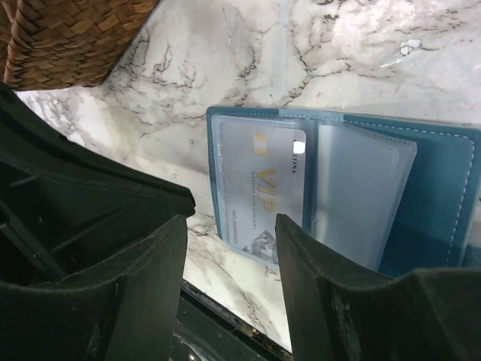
Query: How far must I translate sideways so my jaws align with the blue card holder seen at (431, 223) (cm)? A rough figure will do.
Result: 9cm right
Query: How far must I translate sideways so my jaws align with the brown woven basket seen at (58, 44) (cm)? A rough figure will do.
Result: 12cm left
